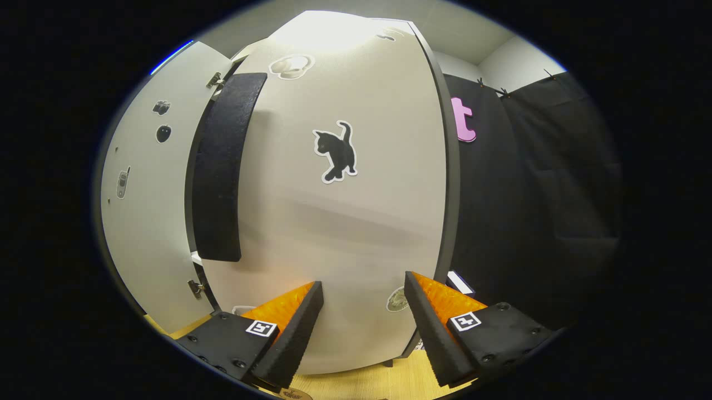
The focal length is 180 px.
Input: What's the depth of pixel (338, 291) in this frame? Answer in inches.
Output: It's 5.7 inches away.
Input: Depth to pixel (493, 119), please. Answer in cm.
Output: I'd say 55.7 centimeters.
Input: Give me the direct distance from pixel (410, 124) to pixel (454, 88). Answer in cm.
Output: I'd say 80.6 centimeters.
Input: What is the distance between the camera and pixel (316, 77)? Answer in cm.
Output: It's 12.8 centimeters away.
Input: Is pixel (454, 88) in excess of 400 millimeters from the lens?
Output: yes
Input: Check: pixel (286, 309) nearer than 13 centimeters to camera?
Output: yes
